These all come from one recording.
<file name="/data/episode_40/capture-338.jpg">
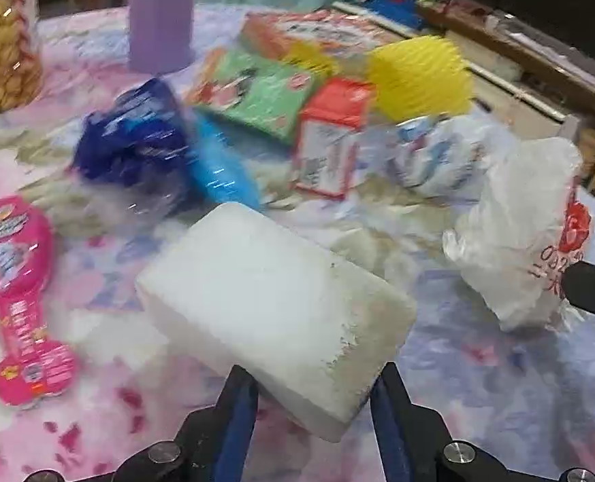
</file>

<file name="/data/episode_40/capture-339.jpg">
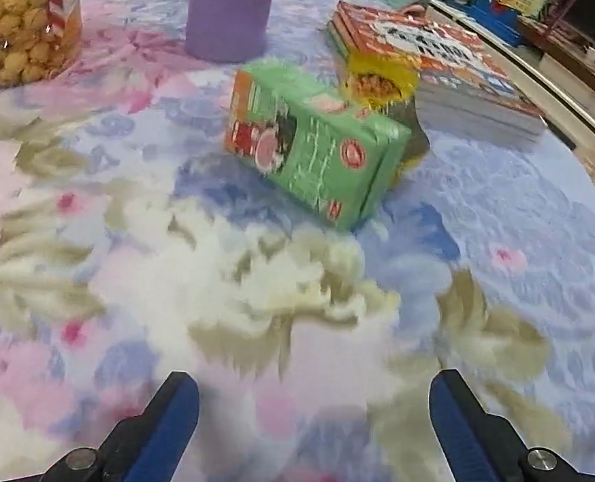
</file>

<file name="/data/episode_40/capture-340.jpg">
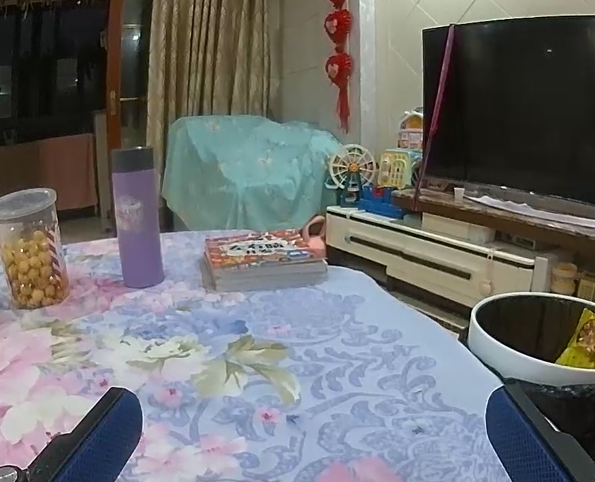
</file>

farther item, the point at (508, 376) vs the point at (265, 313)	the point at (265, 313)
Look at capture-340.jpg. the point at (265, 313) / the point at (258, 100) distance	2764 mm
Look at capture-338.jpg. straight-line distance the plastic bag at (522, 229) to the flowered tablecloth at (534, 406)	77 mm
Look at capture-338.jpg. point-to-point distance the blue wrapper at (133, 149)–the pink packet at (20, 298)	79 mm
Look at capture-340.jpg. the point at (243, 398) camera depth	314 mm
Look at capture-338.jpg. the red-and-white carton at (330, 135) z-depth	210 mm
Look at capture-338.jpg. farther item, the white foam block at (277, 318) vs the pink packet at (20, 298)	the pink packet
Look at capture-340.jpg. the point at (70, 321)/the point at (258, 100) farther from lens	the point at (258, 100)
